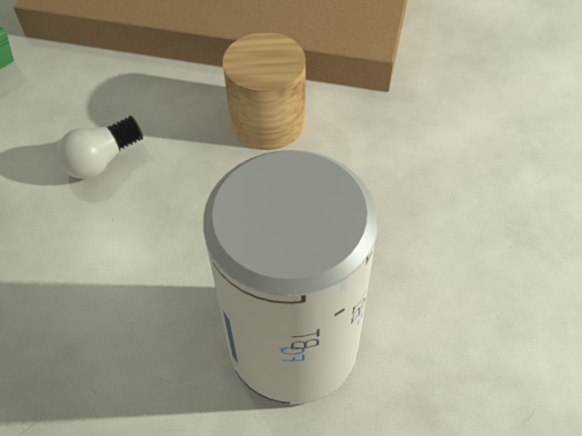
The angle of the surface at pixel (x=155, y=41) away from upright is 0 degrees.
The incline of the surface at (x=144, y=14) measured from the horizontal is 0 degrees.
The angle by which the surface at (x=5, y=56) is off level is 72 degrees.
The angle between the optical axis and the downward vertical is 34 degrees.
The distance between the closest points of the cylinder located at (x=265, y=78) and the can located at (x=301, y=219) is 3.9 inches.
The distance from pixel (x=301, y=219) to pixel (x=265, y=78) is 6.3 inches.
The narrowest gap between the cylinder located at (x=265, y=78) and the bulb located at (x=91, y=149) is 2.1 inches.
